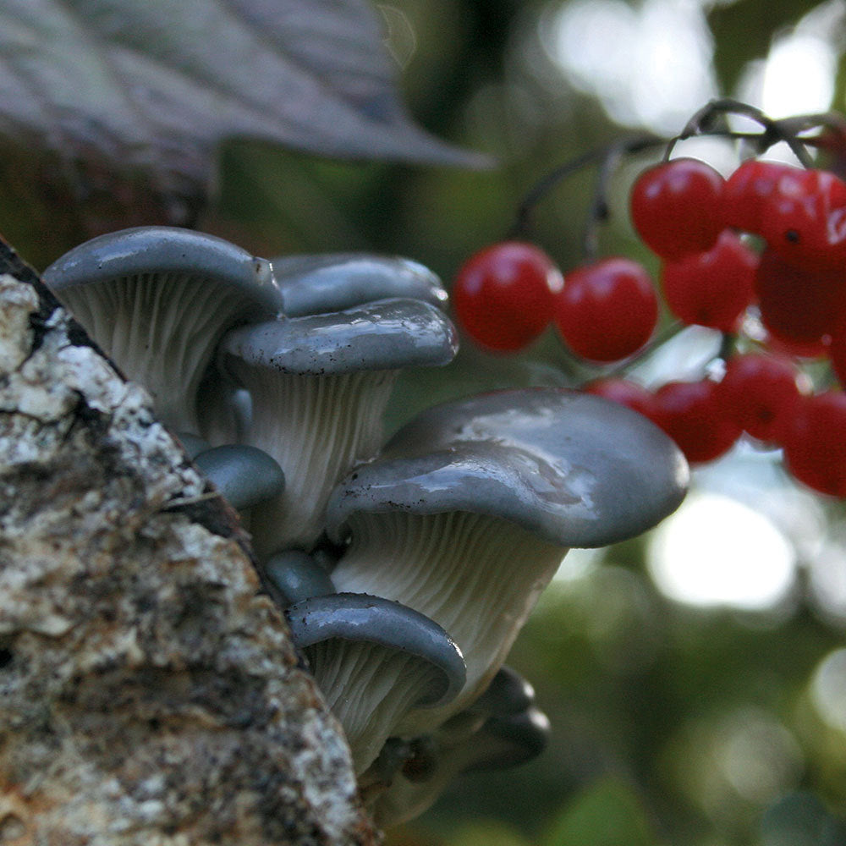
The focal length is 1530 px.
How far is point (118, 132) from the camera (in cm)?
15.2
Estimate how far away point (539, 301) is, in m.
0.162
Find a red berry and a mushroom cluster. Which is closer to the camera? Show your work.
Red berry: at (506, 294), depth: about 16.1 cm
Mushroom cluster: at (359, 501), depth: about 12.5 cm
Comparison: 12.5 < 16.1
Closer: mushroom cluster
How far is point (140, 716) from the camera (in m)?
0.103
